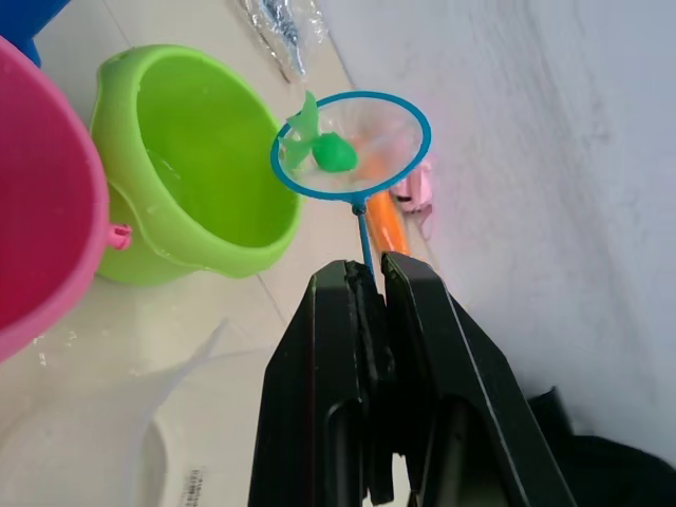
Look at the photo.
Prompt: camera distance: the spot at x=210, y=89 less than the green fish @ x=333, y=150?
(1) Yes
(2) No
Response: 2

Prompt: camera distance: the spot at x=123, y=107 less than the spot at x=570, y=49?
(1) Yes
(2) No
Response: 1

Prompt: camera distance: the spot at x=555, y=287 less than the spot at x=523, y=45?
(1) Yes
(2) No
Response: 2

